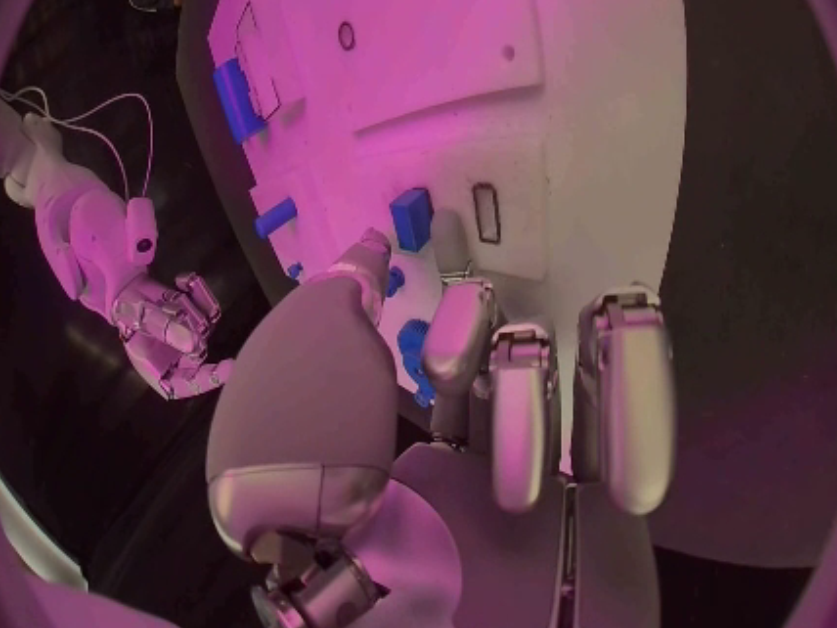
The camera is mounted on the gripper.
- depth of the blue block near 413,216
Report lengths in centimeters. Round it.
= 13
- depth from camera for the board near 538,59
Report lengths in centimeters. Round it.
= 8
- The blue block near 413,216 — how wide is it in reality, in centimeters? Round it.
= 2
